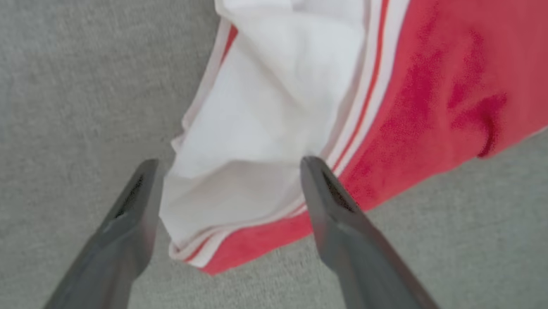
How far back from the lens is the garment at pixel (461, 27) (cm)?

14.5

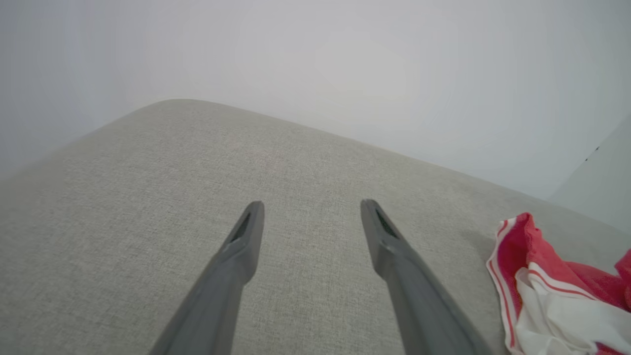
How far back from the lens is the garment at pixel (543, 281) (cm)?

20.6

